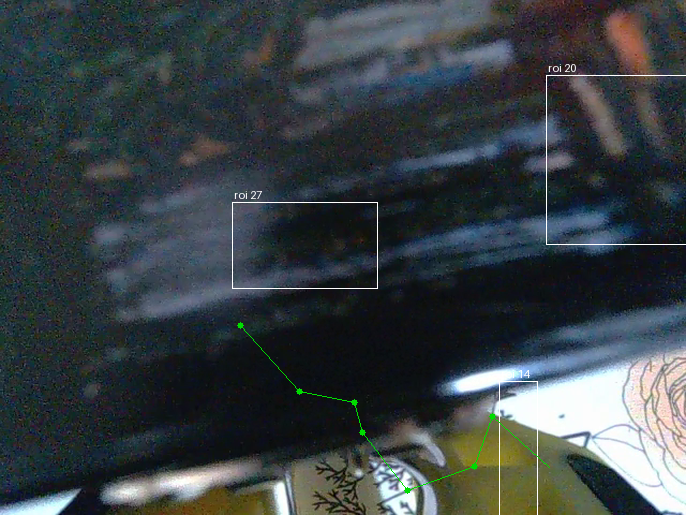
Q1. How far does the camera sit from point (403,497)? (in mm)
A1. The scene depth at point (403,497) is 93 mm.

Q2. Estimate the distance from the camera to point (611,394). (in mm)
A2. Point (611,394) lies at roughly 95 mm from the camera.

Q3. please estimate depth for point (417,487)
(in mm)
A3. Point (417,487) sits 94 mm from the camera.

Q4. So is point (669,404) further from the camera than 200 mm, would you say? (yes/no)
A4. no

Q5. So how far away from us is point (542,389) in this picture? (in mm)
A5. The distance between the lens and point (542,389) is 97 mm.

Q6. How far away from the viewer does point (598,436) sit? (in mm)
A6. The camera's distance to point (598,436) comes out to 93 mm.

